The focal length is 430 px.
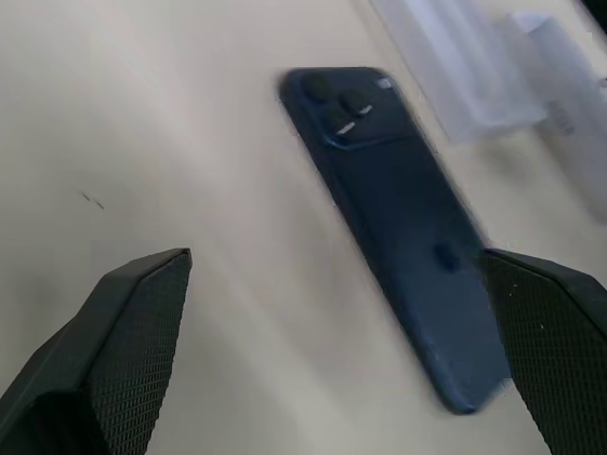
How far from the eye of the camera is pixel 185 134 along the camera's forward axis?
15.6cm

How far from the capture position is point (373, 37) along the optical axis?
0.258m

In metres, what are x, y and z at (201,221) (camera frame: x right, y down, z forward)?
(-0.035, -0.002, 0.145)

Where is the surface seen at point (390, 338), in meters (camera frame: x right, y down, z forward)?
(0.035, 0.045, 0.172)

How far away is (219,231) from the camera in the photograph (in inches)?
5.80

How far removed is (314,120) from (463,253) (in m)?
0.099

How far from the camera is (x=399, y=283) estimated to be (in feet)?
0.579

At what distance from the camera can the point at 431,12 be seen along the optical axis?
28.5cm

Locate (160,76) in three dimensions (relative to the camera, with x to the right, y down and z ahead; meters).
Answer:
(-0.055, -0.058, 0.161)

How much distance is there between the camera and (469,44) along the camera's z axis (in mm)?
295

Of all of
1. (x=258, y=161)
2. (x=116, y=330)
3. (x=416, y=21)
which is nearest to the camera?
(x=116, y=330)

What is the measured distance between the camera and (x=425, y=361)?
17.2 centimetres

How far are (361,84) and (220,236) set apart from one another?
12.0cm

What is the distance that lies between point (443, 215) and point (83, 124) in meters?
0.165

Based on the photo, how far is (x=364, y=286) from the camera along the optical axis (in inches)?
6.89

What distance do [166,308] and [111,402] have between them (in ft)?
0.080

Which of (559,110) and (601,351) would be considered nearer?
(601,351)

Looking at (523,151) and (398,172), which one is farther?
(523,151)

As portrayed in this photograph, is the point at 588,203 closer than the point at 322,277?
No

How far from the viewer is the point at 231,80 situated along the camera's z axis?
7.11 inches

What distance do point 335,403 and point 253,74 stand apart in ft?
0.462

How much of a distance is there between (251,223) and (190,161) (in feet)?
0.102

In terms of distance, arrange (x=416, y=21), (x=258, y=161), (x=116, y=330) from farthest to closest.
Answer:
(x=416, y=21)
(x=258, y=161)
(x=116, y=330)
